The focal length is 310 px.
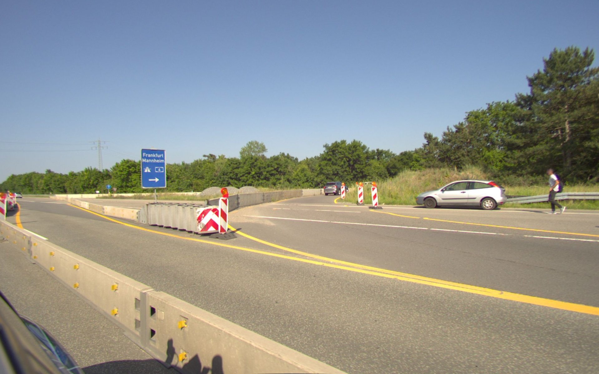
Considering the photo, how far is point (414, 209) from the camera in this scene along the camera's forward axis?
15.9 m

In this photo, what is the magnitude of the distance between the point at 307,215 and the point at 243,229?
438 cm

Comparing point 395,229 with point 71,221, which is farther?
point 71,221

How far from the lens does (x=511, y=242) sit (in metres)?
6.99

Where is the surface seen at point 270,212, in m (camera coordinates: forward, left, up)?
(16.21, 1.28, -1.36)

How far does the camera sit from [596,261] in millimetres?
5301

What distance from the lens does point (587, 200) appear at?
47.0 ft

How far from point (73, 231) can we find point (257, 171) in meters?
54.6

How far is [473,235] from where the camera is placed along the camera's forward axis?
25.8 feet

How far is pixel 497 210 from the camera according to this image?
1424 centimetres

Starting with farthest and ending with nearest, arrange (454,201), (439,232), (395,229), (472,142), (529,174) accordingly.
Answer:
1. (472,142)
2. (529,174)
3. (454,201)
4. (395,229)
5. (439,232)

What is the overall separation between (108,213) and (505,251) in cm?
1871

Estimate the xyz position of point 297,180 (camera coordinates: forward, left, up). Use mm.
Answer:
(68773, -520, 1109)

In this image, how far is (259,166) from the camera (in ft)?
218

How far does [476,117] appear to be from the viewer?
138 feet

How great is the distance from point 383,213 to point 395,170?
188 ft

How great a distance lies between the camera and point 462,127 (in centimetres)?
4037

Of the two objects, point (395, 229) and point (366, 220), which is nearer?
point (395, 229)

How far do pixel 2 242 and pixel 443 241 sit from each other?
41.2ft

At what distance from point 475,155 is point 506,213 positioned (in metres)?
30.3

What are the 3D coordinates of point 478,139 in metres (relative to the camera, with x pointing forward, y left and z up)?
(43.94, -25.85, 6.40)

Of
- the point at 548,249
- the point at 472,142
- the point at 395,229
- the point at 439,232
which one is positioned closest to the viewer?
the point at 548,249

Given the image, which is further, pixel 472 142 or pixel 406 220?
pixel 472 142
